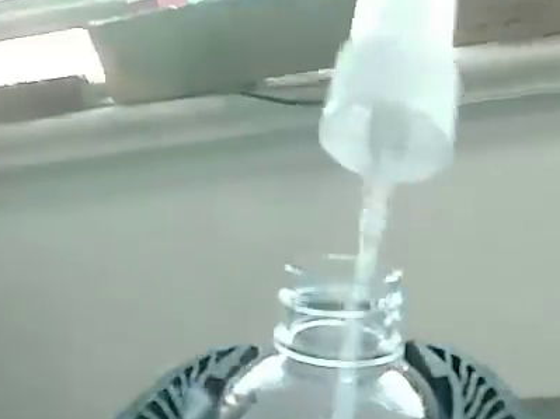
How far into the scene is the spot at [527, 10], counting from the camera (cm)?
43.5 cm.

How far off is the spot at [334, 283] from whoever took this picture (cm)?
10.6 cm.

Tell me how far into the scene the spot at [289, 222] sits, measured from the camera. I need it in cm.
47.5 cm.

